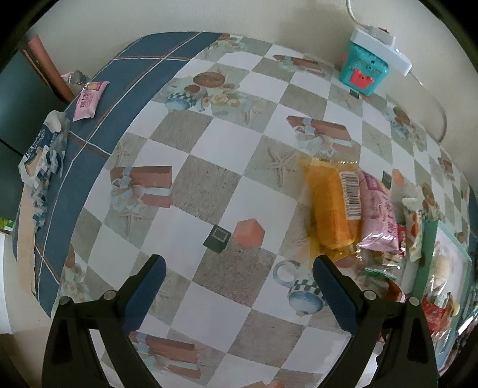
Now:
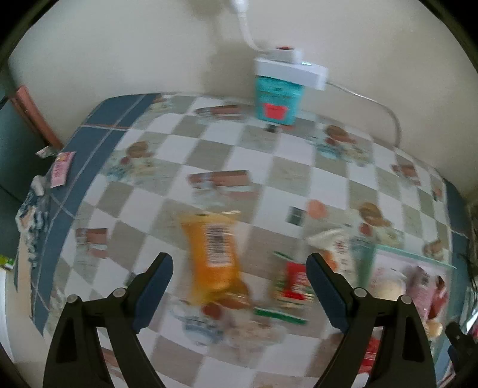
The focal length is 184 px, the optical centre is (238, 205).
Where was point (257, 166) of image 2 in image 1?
[352, 125]
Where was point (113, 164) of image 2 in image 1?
[174, 91]
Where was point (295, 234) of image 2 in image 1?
[388, 195]
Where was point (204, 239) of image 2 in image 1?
[341, 186]
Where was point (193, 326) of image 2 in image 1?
[300, 293]
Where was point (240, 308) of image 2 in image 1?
[348, 267]
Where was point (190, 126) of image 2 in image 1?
[273, 68]
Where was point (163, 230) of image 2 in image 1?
[264, 172]
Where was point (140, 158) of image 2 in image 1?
[216, 88]
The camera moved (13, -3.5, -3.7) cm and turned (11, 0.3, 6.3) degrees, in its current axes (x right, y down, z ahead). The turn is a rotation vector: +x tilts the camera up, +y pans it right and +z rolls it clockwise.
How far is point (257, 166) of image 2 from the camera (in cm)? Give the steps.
Same point in image 1: (352, 125)
Lens distortion: too large to triangulate
Depth by eye ≈ 27.8 cm
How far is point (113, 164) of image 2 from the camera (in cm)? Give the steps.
Same point in image 1: (174, 91)
Lens distortion: too large to triangulate
Depth by eye ≈ 29.5 cm
